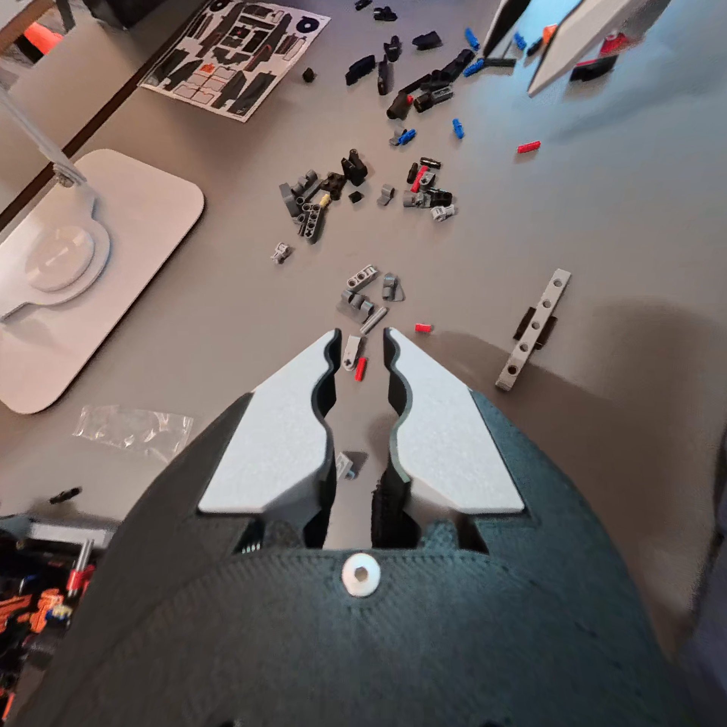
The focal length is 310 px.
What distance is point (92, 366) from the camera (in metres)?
0.23

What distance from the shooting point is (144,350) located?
0.23 meters

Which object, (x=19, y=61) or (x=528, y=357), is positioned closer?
(x=528, y=357)

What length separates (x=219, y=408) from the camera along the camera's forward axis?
0.681 feet

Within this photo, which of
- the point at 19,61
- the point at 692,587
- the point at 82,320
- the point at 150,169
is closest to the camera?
the point at 692,587

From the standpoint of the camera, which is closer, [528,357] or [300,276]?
[528,357]

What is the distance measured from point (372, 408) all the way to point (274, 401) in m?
0.11

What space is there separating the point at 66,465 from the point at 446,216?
0.32 meters

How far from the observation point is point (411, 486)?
2.69 inches

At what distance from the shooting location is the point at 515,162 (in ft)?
0.75

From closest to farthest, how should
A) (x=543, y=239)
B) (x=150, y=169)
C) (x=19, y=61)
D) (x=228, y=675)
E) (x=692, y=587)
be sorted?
(x=228, y=675)
(x=692, y=587)
(x=543, y=239)
(x=150, y=169)
(x=19, y=61)

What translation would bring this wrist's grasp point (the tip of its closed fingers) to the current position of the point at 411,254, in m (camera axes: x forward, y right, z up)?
(0.068, 0.035, 0.063)

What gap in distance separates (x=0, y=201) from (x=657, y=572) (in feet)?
1.95

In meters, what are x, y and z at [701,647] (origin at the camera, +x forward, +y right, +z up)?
(0.138, 0.153, -0.128)

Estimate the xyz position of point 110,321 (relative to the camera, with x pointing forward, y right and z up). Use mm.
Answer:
(238, -198, 33)

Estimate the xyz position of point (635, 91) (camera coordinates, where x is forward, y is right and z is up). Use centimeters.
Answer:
(22.9, 20.4, 20.4)

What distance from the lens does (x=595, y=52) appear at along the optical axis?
0.24 meters

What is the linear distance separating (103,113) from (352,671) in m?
0.50

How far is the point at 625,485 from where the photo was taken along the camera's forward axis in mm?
160

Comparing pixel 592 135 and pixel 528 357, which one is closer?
pixel 528 357

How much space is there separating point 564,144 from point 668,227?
0.305 feet

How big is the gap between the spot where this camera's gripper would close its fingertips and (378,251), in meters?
0.10

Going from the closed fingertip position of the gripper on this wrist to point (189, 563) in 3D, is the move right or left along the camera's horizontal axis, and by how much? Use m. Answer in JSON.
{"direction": "left", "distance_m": 0.031}

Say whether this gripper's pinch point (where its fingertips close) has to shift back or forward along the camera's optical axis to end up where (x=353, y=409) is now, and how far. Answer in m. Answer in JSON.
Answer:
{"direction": "forward", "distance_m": 0.042}

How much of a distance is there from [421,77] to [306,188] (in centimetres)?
14.7

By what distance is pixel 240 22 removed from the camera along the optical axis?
0.33 metres

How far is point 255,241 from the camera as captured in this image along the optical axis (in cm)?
24.4
